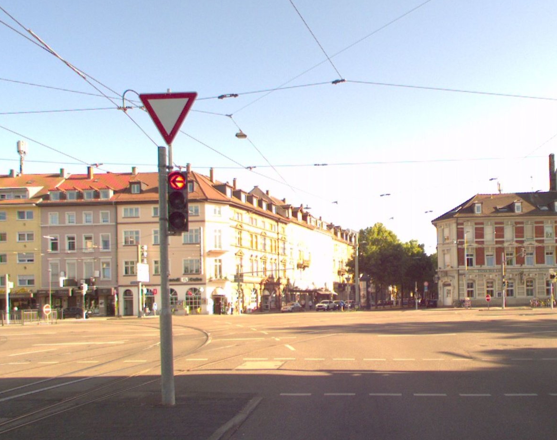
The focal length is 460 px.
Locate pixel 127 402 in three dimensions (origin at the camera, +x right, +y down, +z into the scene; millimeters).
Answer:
(-2052, 2518, 6464)

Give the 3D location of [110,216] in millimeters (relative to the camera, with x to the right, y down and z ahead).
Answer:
(-20682, -16, 62940)

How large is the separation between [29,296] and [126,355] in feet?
184

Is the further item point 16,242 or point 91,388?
point 16,242

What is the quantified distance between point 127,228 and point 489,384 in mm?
59562

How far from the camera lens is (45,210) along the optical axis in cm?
6430

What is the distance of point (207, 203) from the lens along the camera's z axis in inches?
2402

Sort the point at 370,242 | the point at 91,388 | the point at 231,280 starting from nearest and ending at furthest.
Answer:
the point at 91,388 → the point at 231,280 → the point at 370,242

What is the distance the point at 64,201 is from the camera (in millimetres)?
63795

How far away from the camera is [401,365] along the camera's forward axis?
29.8ft

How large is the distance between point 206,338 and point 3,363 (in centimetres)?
670

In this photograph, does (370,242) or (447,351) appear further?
(370,242)

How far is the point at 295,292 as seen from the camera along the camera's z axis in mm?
78703

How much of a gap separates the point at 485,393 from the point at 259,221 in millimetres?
63893

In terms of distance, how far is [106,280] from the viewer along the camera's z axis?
61544 millimetres

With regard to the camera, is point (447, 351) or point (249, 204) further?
point (249, 204)

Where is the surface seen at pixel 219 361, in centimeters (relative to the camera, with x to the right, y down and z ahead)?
(-132, 323, 1056)

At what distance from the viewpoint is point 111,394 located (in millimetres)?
7305

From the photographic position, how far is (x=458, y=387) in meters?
6.88

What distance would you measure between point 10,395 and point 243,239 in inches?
2261

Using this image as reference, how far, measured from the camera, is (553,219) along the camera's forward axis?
176 feet

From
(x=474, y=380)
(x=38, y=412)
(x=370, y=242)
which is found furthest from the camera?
(x=370, y=242)

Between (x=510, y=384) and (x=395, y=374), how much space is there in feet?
6.70
